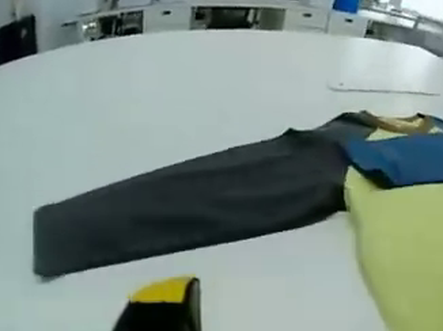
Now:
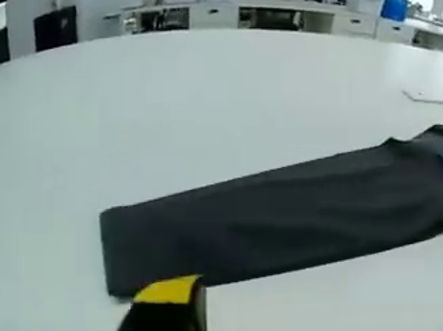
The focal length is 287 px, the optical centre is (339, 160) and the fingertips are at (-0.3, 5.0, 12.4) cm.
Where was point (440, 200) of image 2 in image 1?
[325, 187]
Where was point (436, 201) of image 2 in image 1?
[320, 188]
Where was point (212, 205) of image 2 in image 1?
[123, 198]
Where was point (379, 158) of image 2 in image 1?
[279, 148]
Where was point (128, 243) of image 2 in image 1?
[55, 233]
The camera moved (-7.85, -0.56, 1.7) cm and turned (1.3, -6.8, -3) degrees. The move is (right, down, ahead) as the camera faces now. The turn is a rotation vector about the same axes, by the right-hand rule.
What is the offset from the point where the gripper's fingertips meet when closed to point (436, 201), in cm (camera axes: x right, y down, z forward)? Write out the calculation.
Same point in image 1: (320, 188)
Lens distortion: small
Corrected for the turn = (320, 188) rotated by (-1.3, 6.8, 3) degrees = (352, 194)
Disparity in x = 352 − 436 = -84 px
Pixels from centre = 352 − 339 = 13 px
Depth = (focal length × move right − pixels from centre × move ahead) ÷ disparity = (287 × (-7.85) − 13 × 1.7) ÷ (-84) = (-2252.95 − 22.1) ÷ (-84) = -2275.05 ÷ (-84) = 27.1 cm
Right of the camera ≈ 9.6 cm
Down from the camera ≈ 4.1 cm
Offset = (right, down, depth) − fingertips = (9.6, 4.1, 27.1) − (-0.3, 5.0, 12.4) = (9.9, -0.9, 14.7) cm
Between the fingers? no
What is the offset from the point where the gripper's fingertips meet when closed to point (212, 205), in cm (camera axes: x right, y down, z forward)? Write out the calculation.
Same point in image 1: (123, 198)
Lens distortion: too large to triangulate
Depth ≈ 21.8 cm
Right of the camera ≈ -10.4 cm
Down from the camera ≈ 3.7 cm
Offset = (right, down, depth) − fingertips = (-10.4, 3.7, 21.8) − (-0.3, 5.0, 12.4) = (-10.1, -1.3, 9.4) cm
Between the fingers? no
